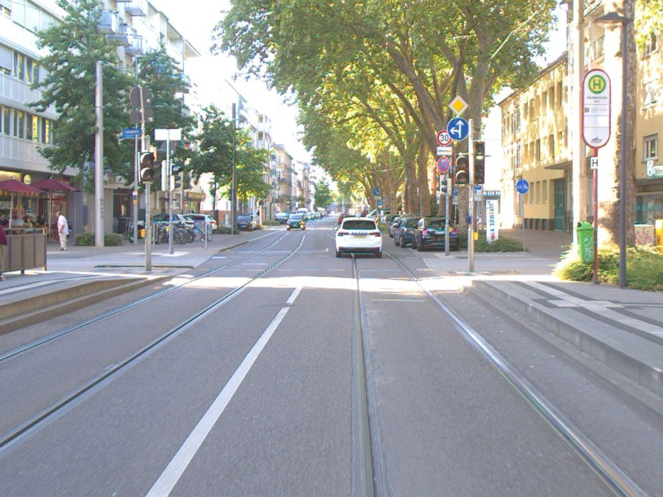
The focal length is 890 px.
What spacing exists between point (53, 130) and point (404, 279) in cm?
3171

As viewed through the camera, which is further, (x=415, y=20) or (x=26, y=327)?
(x=415, y=20)

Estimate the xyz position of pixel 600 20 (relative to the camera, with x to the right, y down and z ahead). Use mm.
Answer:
(4625, -3748, 14968)

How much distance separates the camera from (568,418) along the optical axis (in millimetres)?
6877

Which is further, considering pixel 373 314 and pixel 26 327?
pixel 373 314

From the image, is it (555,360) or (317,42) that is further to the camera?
(317,42)

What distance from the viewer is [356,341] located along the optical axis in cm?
1103

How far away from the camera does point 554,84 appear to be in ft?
223

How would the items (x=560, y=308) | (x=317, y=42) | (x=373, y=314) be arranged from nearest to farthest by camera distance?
1. (x=560, y=308)
2. (x=373, y=314)
3. (x=317, y=42)

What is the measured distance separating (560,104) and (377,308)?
5681 centimetres

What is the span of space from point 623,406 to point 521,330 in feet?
15.2

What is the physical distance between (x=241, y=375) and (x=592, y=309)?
5075 mm

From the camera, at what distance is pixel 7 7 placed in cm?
4174

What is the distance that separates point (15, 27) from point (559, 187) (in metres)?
42.3

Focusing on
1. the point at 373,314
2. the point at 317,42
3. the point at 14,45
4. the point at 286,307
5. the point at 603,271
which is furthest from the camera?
the point at 14,45

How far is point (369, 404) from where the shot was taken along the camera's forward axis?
296 inches

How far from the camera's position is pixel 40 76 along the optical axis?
46207 mm

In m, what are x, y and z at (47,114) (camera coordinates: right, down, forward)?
(-14.76, -6.65, 46.66)

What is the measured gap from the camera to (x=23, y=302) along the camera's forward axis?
12.8 metres

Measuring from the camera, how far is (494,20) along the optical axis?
34.3 m

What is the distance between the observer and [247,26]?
4139cm

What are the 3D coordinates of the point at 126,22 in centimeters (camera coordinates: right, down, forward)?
(-1435, -1516, 6255)

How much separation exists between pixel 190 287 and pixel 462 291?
19.9 ft
